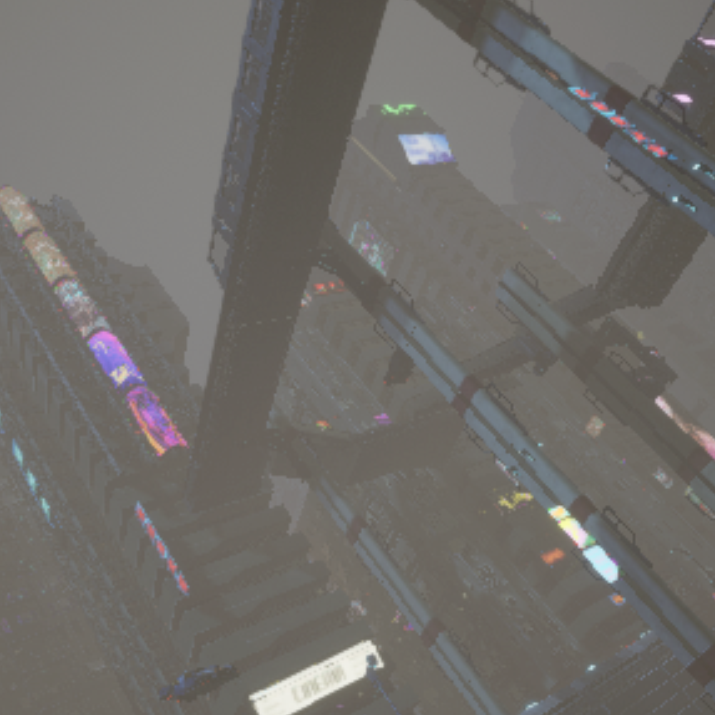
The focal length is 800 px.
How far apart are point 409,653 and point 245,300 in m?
39.8

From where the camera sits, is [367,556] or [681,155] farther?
[367,556]

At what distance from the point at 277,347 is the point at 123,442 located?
63.0 ft

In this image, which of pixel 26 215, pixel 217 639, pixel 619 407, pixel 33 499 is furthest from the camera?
pixel 26 215

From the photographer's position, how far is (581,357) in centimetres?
4982

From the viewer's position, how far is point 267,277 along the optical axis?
4909 centimetres

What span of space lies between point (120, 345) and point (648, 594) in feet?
162

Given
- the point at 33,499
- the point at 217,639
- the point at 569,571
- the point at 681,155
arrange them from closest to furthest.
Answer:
1. the point at 681,155
2. the point at 217,639
3. the point at 569,571
4. the point at 33,499

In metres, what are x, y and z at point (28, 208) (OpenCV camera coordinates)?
(-32.04, -13.78, 82.47)

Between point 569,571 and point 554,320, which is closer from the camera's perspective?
point 554,320

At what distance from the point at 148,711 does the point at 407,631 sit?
25.1 m

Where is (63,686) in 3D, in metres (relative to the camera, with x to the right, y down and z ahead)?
(-28.84, 32.48, 74.63)

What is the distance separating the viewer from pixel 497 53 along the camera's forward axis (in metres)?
38.3

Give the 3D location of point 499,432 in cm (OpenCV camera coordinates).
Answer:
(749, 414, 4145)

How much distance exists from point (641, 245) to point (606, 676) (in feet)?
85.1

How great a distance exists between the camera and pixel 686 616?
34.0 meters

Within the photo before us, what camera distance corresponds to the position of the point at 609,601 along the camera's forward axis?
6354cm

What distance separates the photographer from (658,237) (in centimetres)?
4725

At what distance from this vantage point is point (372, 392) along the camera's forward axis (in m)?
79.9

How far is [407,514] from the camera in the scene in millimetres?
68756

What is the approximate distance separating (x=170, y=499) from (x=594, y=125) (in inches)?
1669

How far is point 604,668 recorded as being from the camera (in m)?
47.0

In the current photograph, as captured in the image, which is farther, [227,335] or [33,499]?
[33,499]
